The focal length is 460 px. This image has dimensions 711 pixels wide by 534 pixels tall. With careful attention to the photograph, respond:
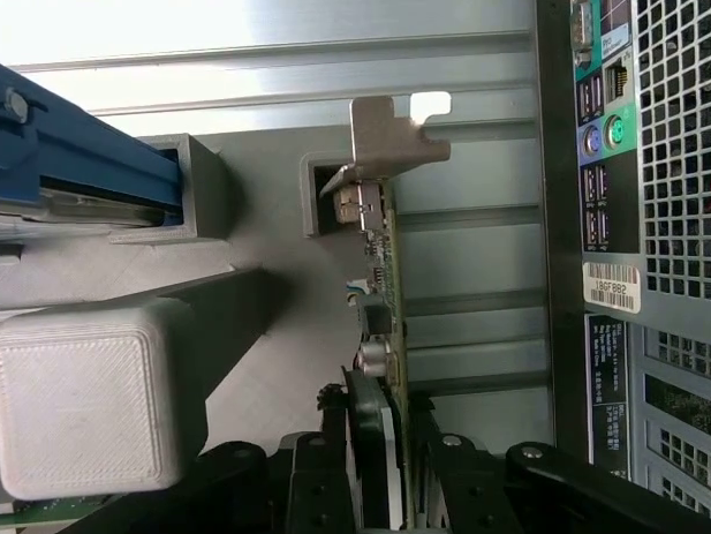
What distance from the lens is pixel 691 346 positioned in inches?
6.53

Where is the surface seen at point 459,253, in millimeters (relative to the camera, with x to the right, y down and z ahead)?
(48, -6, 212)

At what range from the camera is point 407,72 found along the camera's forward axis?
0.21 m

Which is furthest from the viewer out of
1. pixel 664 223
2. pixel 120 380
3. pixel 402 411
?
pixel 664 223

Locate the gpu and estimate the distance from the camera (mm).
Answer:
[391,290], 128 mm

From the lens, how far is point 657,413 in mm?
187

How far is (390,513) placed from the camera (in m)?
0.13

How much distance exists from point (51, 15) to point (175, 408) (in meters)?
0.22

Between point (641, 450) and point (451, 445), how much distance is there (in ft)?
0.47

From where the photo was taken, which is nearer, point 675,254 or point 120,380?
point 120,380

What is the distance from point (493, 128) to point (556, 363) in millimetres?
110

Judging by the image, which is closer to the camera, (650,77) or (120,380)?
(120,380)

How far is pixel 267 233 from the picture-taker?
20.5 cm

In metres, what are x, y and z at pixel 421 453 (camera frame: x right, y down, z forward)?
(0.017, 0.047, 0.114)

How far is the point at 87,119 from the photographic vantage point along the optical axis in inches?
3.98

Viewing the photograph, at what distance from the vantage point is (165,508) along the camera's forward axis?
0.08 metres

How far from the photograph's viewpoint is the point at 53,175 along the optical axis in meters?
0.09

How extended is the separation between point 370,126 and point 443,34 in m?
0.15
